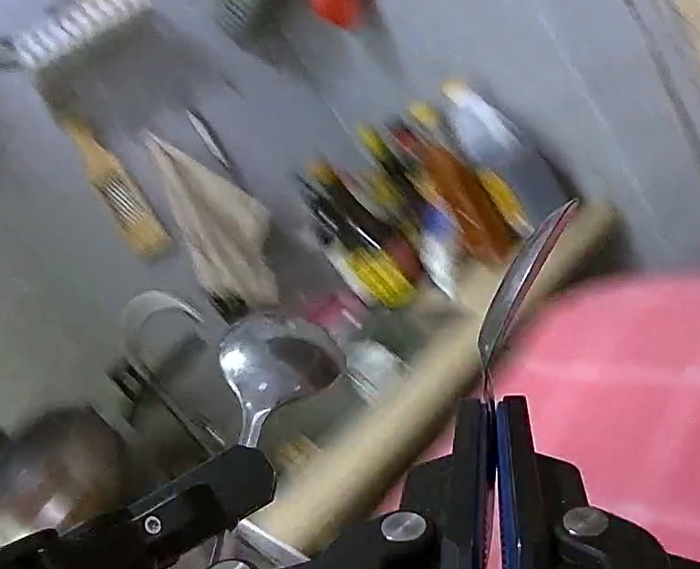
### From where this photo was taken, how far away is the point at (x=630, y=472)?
The point at (x=630, y=472) appears at a camera distance of 30.8 cm.

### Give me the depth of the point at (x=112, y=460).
The point at (x=112, y=460) sits 65.7 cm from the camera.

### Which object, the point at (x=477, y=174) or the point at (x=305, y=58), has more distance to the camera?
Of the point at (x=477, y=174) and the point at (x=305, y=58), the one sitting further away is the point at (x=305, y=58).

